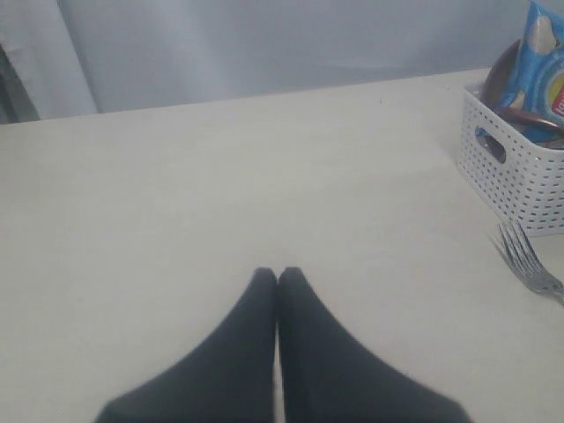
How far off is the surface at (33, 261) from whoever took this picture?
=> Approximately 39.2 cm.
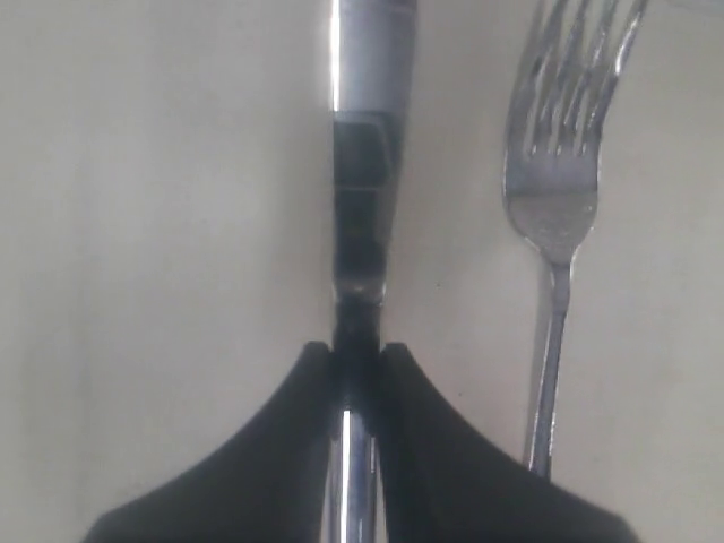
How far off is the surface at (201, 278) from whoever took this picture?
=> Approximately 14.0 cm.
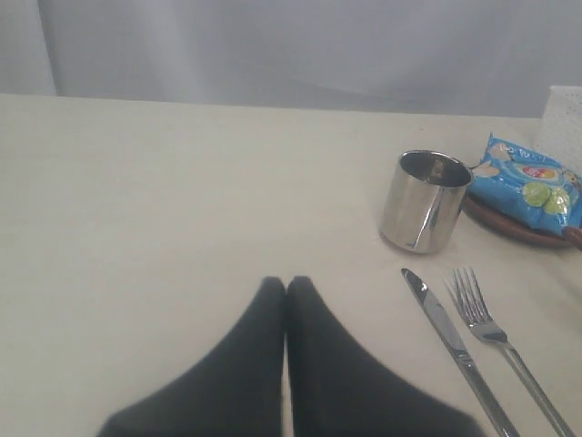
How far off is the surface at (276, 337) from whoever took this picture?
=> Approximately 8.4 cm.
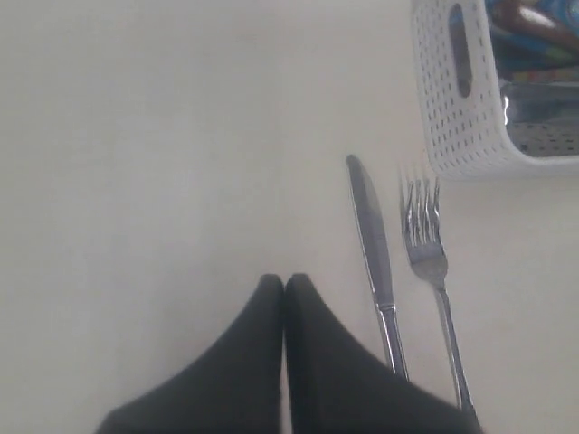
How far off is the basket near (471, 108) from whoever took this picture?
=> Approximately 24.3 cm.
